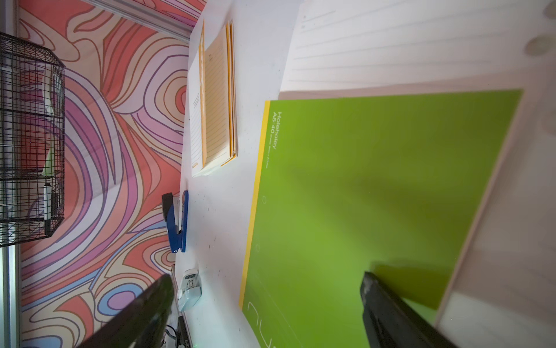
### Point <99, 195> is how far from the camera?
It's roughly 562 mm from the lens.

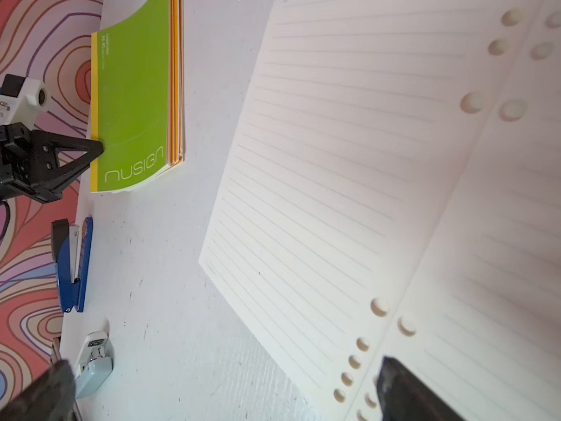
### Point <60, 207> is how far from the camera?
It's roughly 608 mm from the lens.

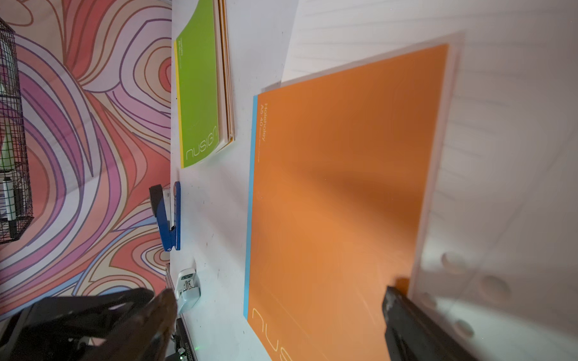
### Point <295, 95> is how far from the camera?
It's roughly 158 mm from the lens.

